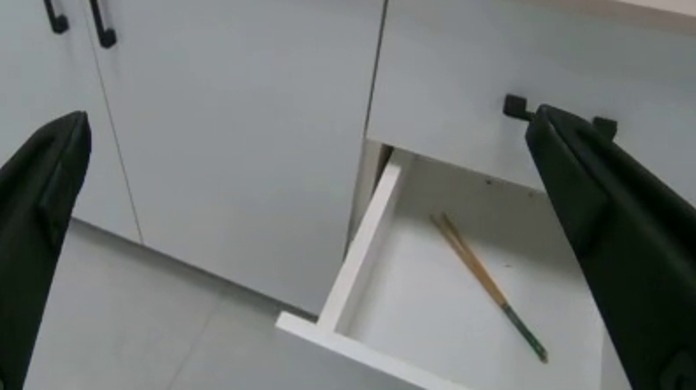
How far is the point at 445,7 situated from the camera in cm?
54.3

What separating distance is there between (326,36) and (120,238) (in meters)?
0.727

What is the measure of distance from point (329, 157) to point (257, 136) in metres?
0.099

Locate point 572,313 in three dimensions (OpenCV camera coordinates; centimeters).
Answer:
(27.8, 14.9, 76.8)

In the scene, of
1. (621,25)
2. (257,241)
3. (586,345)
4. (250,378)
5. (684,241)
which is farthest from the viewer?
(250,378)

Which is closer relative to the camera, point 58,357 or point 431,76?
point 431,76

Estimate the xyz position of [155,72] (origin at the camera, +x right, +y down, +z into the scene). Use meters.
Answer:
(-0.252, -0.159, 0.714)

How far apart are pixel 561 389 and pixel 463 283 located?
0.529ft

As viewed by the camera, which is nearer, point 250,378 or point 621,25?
point 621,25

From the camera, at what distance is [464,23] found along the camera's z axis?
0.549 m

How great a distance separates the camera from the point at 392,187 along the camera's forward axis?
691 mm

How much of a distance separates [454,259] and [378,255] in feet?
0.341

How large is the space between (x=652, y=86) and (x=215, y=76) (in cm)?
46.0

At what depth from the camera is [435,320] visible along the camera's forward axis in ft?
2.427

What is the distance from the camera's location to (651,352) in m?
0.099

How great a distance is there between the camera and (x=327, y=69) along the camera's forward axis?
0.630 metres

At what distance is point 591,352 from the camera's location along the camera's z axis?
73.6 cm

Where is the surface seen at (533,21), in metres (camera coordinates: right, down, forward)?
(0.165, -0.156, 0.530)

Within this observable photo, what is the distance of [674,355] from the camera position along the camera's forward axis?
0.307ft

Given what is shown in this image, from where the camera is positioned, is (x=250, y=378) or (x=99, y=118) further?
(x=250, y=378)

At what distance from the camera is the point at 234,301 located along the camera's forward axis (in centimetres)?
107.2

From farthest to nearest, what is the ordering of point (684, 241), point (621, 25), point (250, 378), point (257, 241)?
point (250, 378) > point (257, 241) > point (621, 25) > point (684, 241)

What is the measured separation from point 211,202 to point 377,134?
0.317 meters
